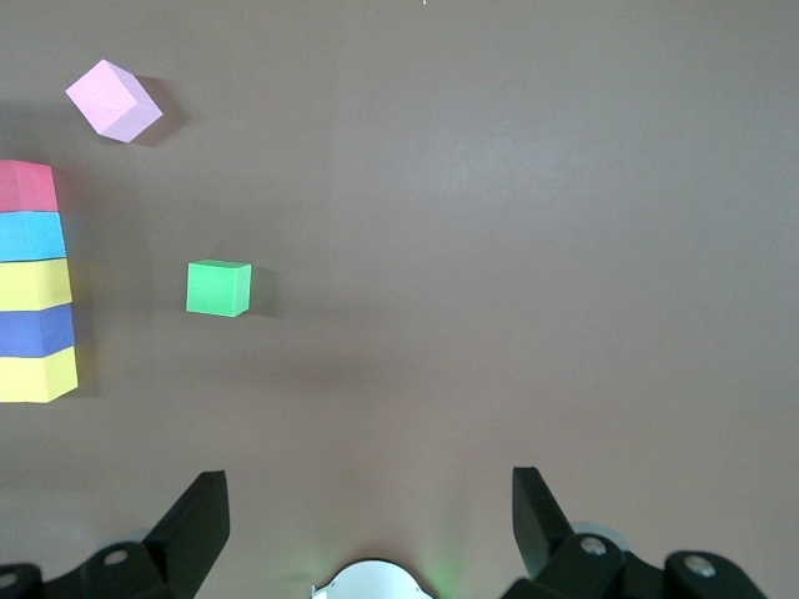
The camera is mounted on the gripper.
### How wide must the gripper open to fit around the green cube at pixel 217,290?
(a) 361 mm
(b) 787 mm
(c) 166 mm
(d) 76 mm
d

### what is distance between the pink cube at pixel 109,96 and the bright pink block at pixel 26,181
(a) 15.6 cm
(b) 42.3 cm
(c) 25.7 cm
a

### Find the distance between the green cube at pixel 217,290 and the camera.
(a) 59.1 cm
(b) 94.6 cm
a

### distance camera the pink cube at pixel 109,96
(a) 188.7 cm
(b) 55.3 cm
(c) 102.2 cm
b

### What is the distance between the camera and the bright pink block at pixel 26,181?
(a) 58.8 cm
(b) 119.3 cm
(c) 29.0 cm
a

